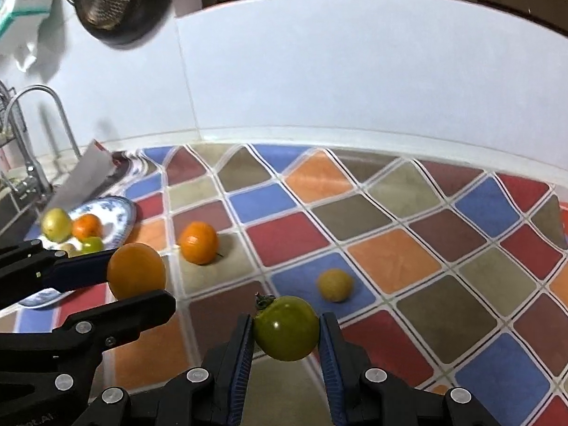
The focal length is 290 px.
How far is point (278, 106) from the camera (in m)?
0.355
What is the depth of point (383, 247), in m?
0.265
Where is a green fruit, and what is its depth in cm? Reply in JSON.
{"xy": [286, 334], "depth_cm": 10.6}
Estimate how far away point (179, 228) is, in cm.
32.1
